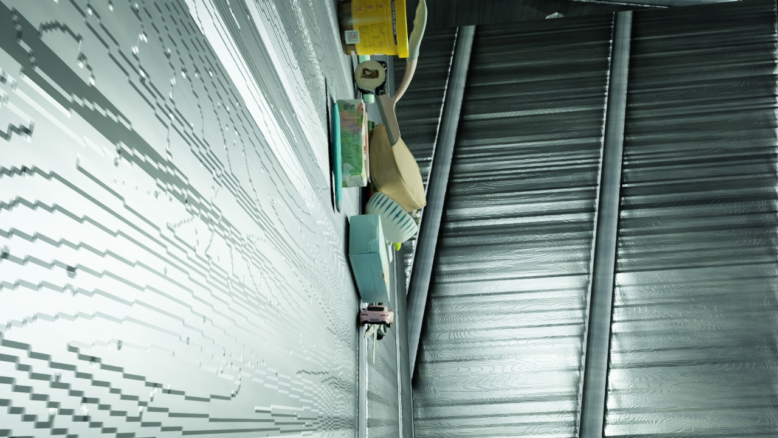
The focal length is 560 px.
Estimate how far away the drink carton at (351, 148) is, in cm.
81.8
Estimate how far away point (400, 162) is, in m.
1.141
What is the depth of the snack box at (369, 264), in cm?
93.0
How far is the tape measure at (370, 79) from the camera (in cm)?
112.2
